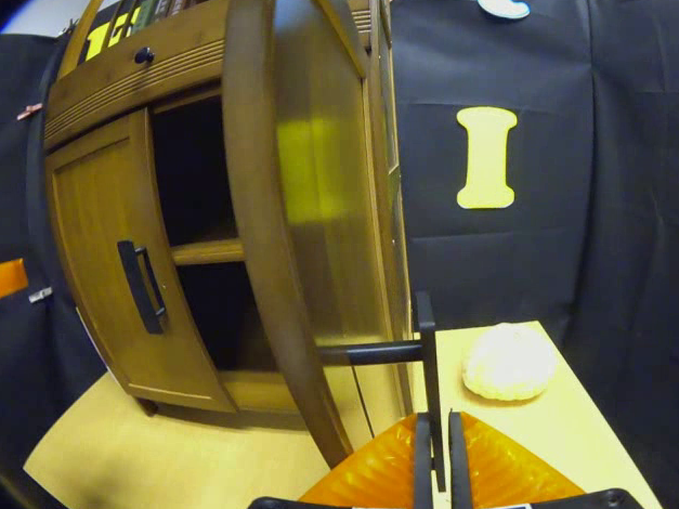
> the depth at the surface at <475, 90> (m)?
about 0.781 metres
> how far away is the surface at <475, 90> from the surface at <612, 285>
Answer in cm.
about 71.6 centimetres
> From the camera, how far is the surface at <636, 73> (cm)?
about 55.2 centimetres
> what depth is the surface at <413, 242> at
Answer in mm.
about 872 millimetres
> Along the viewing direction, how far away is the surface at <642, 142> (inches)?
about 22.9 inches
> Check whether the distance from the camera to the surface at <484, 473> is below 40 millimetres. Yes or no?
no
